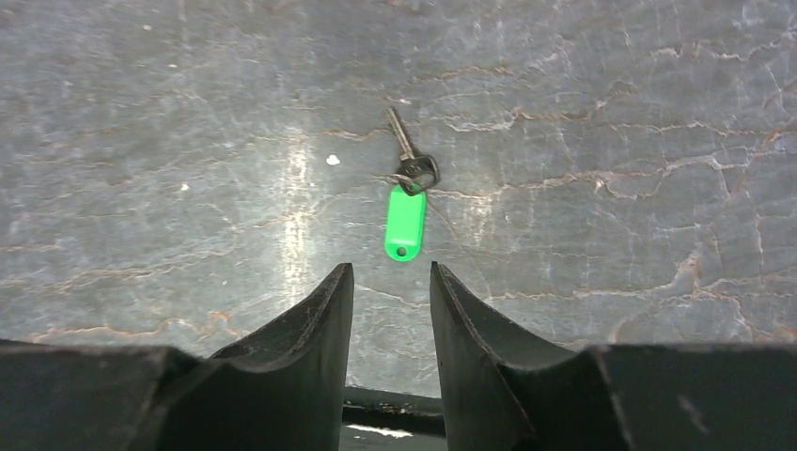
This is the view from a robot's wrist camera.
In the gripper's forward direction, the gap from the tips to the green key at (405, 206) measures 8.3 cm.
